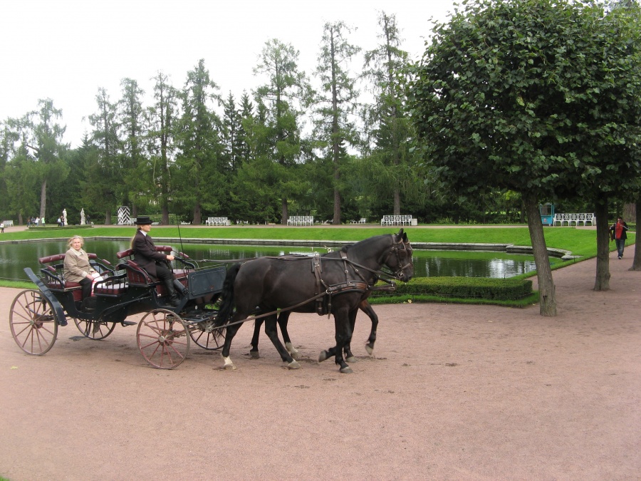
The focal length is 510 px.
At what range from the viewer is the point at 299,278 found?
741cm

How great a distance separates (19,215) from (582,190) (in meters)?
77.0

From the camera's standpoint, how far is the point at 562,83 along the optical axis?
973cm

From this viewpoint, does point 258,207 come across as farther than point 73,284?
Yes

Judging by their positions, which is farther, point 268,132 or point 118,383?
point 268,132

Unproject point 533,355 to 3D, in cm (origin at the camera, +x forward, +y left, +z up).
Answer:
(793, -332, -179)

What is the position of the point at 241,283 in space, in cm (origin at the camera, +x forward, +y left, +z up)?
(747, 117, -64)

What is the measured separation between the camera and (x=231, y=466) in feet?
14.3

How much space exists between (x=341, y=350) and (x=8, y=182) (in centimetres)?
6965

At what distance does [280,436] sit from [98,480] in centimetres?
163

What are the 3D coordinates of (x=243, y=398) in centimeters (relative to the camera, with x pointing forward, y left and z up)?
(607, 92, -188)

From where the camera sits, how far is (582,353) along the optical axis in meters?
7.99

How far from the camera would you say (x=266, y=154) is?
48.8 meters

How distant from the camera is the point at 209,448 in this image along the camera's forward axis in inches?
186

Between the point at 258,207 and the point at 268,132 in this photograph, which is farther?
the point at 258,207

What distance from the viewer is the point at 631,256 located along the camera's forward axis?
2234cm

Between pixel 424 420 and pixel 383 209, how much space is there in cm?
4403

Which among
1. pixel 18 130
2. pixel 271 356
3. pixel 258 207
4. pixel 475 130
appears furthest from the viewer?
pixel 18 130

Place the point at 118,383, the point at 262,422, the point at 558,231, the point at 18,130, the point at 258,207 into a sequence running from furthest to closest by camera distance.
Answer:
the point at 18,130, the point at 258,207, the point at 558,231, the point at 118,383, the point at 262,422

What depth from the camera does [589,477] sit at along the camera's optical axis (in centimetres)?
418

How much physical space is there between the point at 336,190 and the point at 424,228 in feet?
34.4

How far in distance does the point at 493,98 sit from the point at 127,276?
25.4 feet

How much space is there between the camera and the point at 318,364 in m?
7.72
